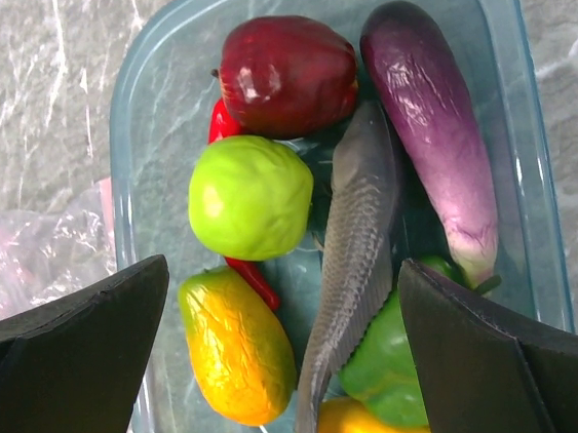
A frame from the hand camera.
Measured in 3D, the distance from the spot at pixel (544, 421) to the spot at pixel (393, 426) is 17.8cm.
As far as I can tell, the spot at pixel (67, 258) is 42.4cm from the camera.
The spot at pixel (424, 247) lies at roughly 25.7cm from the camera.
